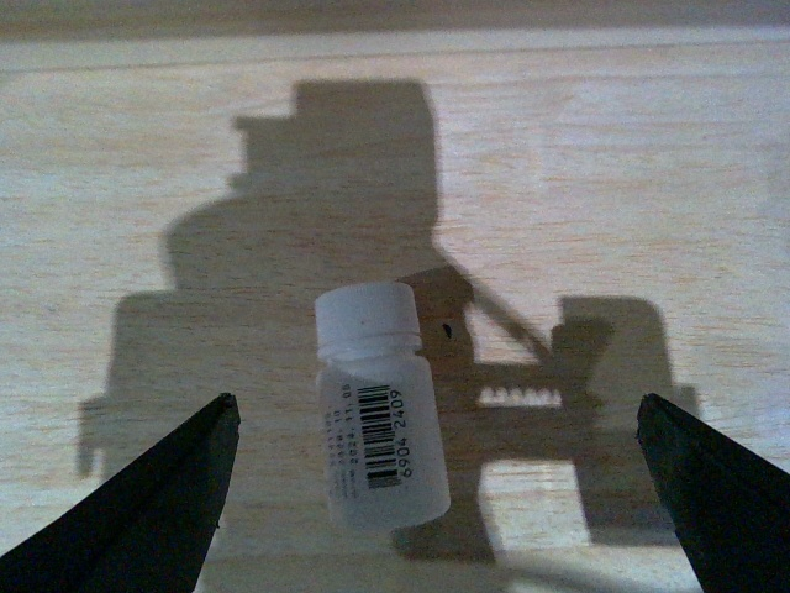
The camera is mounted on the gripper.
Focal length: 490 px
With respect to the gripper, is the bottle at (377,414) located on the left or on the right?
Left!
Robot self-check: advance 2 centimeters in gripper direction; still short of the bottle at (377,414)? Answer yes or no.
no
